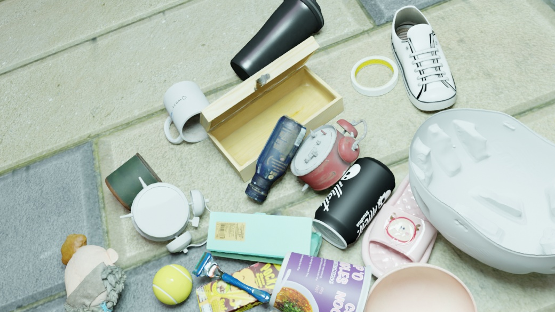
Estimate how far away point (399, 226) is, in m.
0.766
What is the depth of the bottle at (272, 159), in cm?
88.1
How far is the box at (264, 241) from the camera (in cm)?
80.1
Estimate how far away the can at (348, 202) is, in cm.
81.7
